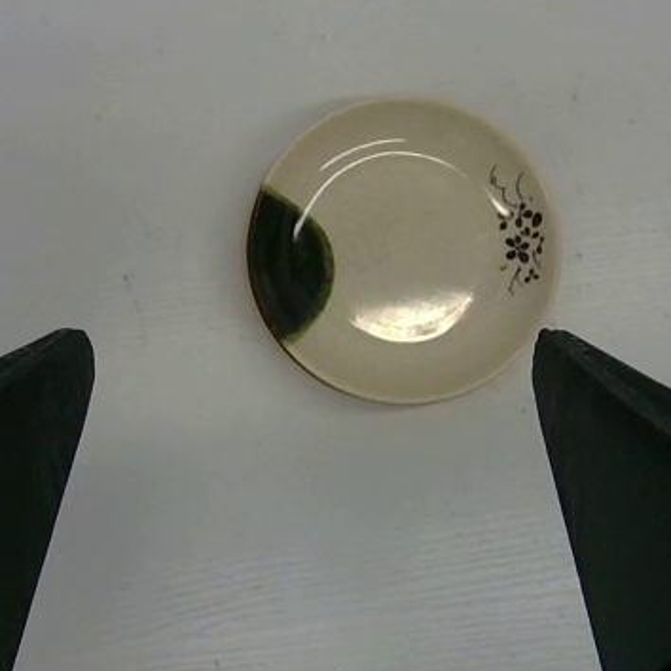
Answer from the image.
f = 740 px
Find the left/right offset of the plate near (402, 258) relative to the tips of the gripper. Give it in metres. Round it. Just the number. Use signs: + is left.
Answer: -0.04
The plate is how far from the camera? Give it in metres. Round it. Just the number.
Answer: 0.38
